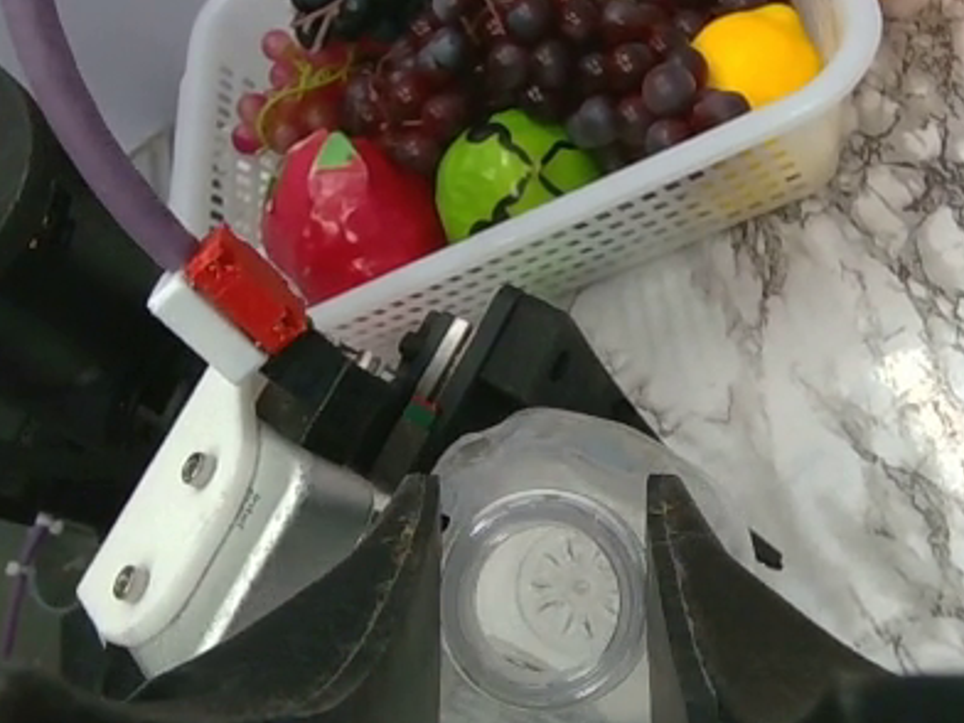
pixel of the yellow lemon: (756, 52)
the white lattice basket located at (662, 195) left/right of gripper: right
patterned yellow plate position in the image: Can't see any patterned yellow plate.
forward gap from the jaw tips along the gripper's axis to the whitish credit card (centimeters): Not in the image.
